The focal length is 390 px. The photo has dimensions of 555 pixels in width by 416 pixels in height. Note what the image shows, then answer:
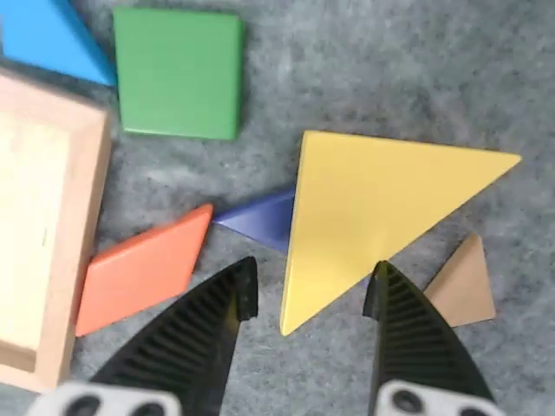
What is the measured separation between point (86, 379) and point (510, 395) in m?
0.19

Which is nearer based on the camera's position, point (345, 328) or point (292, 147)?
point (292, 147)

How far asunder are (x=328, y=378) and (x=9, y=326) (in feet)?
0.44

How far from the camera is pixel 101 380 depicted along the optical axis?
0.259ft

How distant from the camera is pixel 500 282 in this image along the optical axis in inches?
5.95

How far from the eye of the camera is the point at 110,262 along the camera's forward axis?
140 millimetres

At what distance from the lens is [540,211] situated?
0.14m

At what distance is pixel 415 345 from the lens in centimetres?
9.1

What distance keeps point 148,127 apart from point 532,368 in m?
0.18

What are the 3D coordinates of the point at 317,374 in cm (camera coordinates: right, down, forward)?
(1.4, 7.2, 16.9)

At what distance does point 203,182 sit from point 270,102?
0.04 metres

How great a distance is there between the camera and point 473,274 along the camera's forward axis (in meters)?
0.14

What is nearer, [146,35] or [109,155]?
[146,35]

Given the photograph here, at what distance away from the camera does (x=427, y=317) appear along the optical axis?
0.329 feet

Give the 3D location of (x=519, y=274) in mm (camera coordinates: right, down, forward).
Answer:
(89, 25, 150)

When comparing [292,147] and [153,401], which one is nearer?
[153,401]

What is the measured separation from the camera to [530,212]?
0.14 metres
